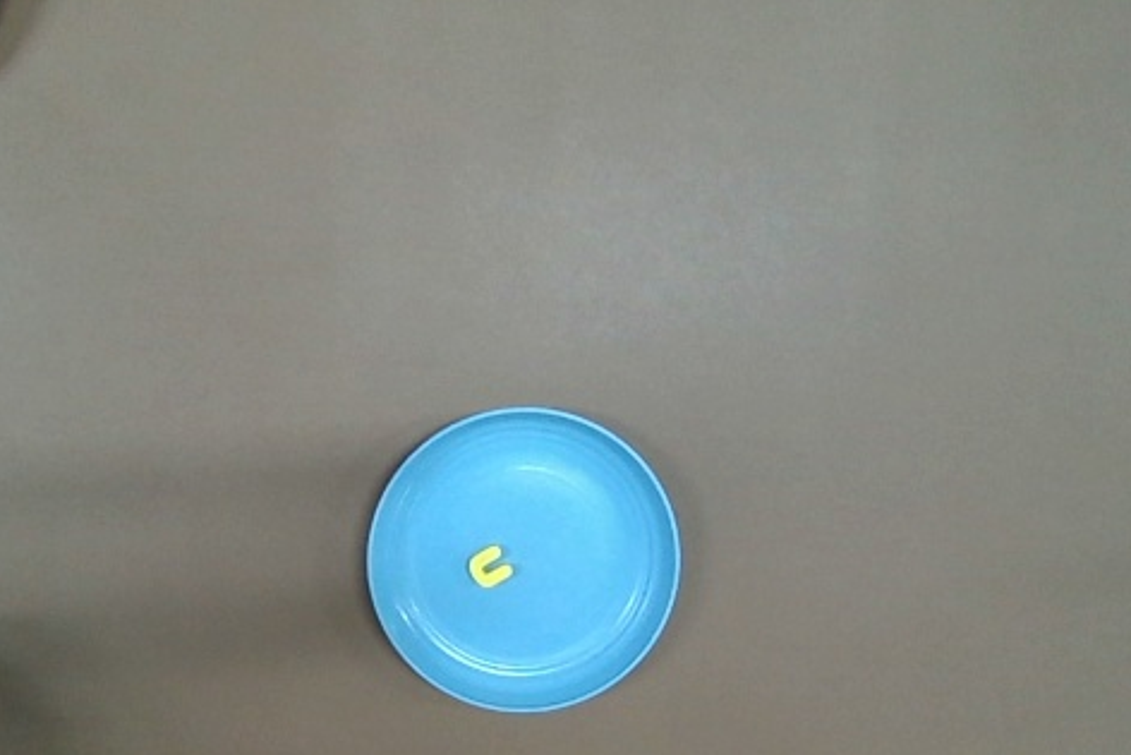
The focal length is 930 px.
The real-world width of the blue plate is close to 198 mm.
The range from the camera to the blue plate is 604 mm.
